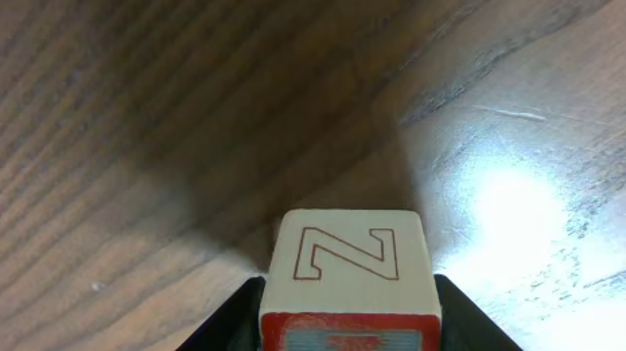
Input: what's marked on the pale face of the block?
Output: an outlined letter that looks like an n or z
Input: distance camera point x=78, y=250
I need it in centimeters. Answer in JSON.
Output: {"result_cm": 11.1}
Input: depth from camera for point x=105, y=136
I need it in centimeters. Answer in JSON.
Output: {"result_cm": 9.5}
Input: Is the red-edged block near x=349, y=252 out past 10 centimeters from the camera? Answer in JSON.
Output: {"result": false}
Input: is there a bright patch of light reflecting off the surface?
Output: yes, there's a bright glare on the right side.
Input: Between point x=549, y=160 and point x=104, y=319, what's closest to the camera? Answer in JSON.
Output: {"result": "point x=549, y=160"}
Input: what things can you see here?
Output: a lettered block, black gripper fingers, a wooden surface
